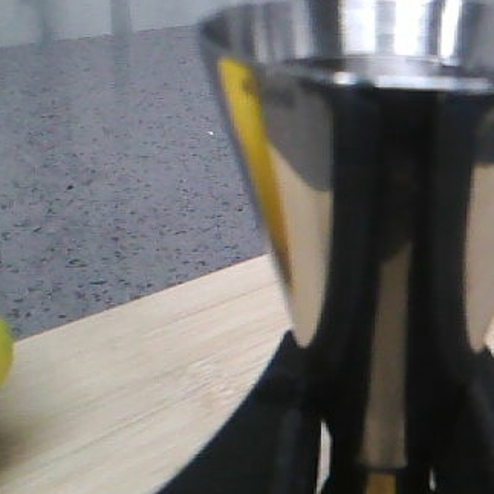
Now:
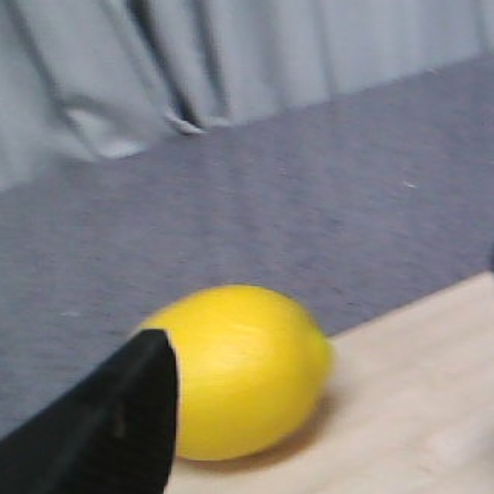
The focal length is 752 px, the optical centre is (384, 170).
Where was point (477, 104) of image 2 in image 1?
hidden
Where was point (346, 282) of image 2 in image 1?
[93, 250]
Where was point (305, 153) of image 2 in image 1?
[65, 90]
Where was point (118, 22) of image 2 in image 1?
out of view
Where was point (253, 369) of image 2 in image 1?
out of view
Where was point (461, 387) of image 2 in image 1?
hidden
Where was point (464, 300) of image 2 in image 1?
hidden
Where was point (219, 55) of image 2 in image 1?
out of view
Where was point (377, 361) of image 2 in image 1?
[115, 365]
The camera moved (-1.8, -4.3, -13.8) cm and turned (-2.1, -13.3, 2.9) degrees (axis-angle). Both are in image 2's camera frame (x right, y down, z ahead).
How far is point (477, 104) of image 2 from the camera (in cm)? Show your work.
Same point in image 1: hidden, so can't triangulate
Depth ~ 68.0 cm
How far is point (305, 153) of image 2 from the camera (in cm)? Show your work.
Same point in image 1: (65, 90)
Lens distortion: small
Corrected for the turn = (65, 90) rotated by (2.1, 13.3, -2.9) degrees = (251, 79)
Shift in y = 79 - 153 = -74 px
Pixels from centre = 79 - 170 = -91 px
Depth = (focal length * move down - pixels from centre * move ahead) / shift = (752 * (-4.3) - (-91) * (-13.8)) / (-74) = (-3233.6 - 1255.8) / (-74) = -4489.4 / (-74) = 60.7 cm
